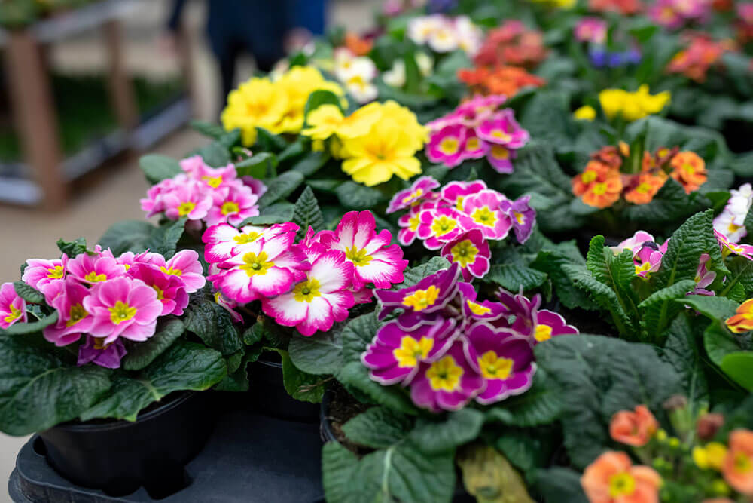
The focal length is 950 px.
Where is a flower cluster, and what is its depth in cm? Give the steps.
Pixel: (458, 342)
Endpoints: (367, 347), (577, 332)
Size in pixels = sqrt((577 - 367)^2 + (347 - 332)^2) = 211 px
Real size ≈ 10.8 cm
Distance = focal length * real size / size in pixels = 950 * 10.8 / 211 = 48.6 cm
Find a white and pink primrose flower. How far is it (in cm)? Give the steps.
Pixel: (315, 294)
Endpoints: (285, 326), (347, 260)
Size in pixels = sqrt((347 - 285)^2 + (326 - 260)^2) = 91 px
Real size ≈ 5.1 cm
Distance = focal length * real size / size in pixels = 950 * 5.1 / 91 = 53.2 cm
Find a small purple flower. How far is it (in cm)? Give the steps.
Pixel: (406, 350)
Endpoints: (367, 366), (454, 328)
Size in pixels = sqrt((454 - 367)^2 + (366 - 328)^2) = 95 px
Real size ≈ 4.9 cm
Distance = focal length * real size / size in pixels = 950 * 4.9 / 95 = 49.0 cm
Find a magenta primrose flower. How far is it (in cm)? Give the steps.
Pixel: (123, 310)
Endpoints: (83, 308), (161, 311)
Size in pixels = sqrt((161 - 83)^2 + (311 - 308)^2) = 78 px
Real size ≈ 4.2 cm
Distance = focal length * real size / size in pixels = 950 * 4.2 / 78 = 51.2 cm
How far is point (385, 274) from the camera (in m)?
0.553
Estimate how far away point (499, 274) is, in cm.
60.8
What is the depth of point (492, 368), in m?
0.490
